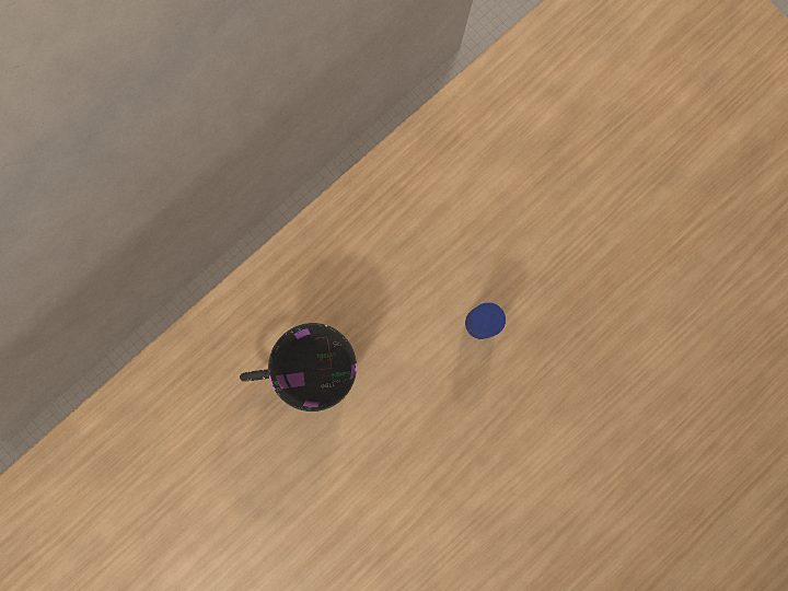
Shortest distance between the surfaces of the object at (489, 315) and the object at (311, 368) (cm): 14.0
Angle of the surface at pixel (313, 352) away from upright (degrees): 90
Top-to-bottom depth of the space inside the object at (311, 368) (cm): 8.3
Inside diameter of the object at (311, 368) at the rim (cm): 9.5
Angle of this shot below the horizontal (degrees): 84
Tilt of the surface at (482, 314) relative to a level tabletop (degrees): 0
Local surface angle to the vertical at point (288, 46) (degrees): 0
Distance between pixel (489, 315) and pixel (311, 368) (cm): 22.4
